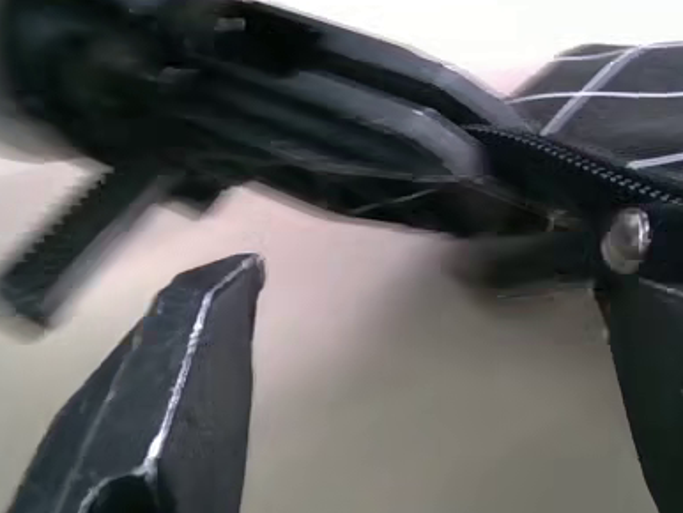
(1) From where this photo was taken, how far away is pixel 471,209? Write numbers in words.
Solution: Twelve centimetres.
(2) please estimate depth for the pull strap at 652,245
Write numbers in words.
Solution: Nine centimetres.
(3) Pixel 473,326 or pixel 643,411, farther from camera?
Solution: Pixel 473,326.
